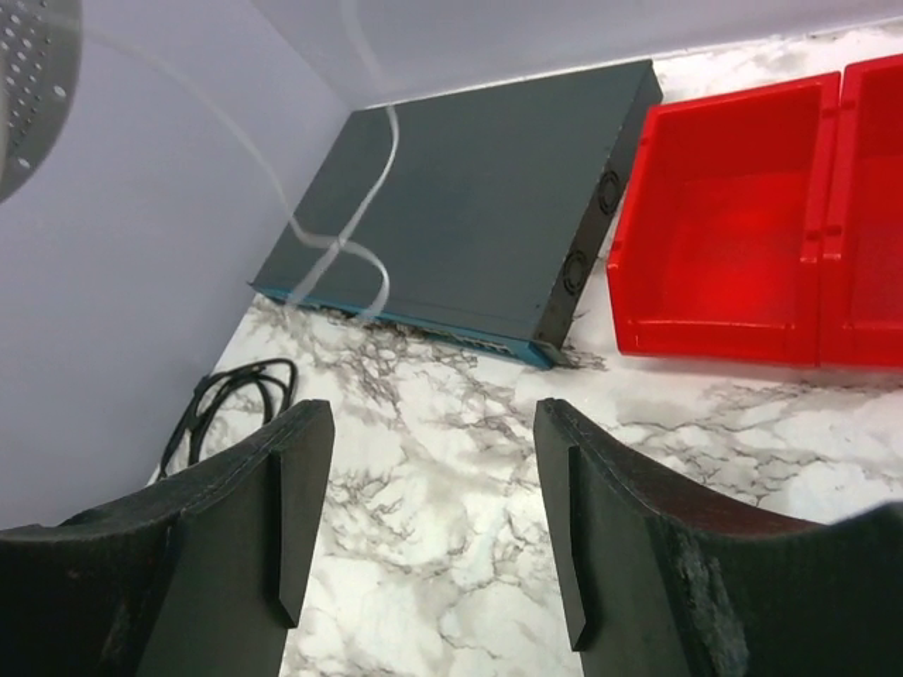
The fingertips would draw even with the dark box at (480, 196) after a forward move of 37.0 cm.
The arm's lateral step to align the jaws with the dark box at (480, 196) is 3.3 cm right.
